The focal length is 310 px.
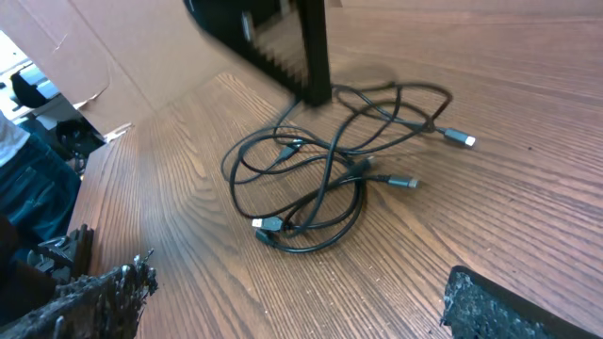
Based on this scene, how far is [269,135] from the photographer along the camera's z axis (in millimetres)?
491

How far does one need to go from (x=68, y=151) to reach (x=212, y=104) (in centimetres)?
293.1

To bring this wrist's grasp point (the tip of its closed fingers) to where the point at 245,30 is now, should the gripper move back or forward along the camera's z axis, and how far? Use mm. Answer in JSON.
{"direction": "forward", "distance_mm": 57}

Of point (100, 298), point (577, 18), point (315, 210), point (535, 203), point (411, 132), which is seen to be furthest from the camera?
point (577, 18)

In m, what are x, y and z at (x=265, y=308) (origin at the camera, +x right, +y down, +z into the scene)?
(-0.030, 0.127, 0.274)

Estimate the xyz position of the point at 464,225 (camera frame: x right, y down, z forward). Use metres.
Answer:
(0.139, 0.049, 0.257)

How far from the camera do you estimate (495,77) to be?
382mm

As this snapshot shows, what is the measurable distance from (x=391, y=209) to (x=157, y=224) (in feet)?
1.07

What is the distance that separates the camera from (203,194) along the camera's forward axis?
0.45m

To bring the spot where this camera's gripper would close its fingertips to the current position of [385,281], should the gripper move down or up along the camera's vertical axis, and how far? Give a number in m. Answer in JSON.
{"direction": "down", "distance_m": 0.058}

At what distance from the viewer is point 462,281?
8.6 cm

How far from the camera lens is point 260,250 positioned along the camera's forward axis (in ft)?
1.07

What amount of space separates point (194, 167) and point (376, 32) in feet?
1.51

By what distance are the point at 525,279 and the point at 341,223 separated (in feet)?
0.50

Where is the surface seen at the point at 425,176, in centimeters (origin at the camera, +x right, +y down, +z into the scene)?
(12.9, 0.9, 31.1)

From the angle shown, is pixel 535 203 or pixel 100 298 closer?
pixel 100 298

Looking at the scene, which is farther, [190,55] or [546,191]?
[190,55]

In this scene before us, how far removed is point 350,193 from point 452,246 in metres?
0.12

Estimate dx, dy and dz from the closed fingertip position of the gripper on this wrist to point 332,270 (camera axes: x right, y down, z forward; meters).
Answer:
(0.030, 0.058, 0.180)

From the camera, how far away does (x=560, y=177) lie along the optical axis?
10.02 inches

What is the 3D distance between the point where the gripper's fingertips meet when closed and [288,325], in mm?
186

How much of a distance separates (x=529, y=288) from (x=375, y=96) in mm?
319

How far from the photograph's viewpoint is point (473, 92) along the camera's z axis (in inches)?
14.85

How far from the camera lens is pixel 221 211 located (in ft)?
1.32

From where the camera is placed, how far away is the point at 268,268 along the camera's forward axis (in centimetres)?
30.4

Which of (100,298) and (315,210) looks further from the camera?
(315,210)

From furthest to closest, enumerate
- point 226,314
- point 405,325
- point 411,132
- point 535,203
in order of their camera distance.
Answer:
point 411,132
point 226,314
point 535,203
point 405,325
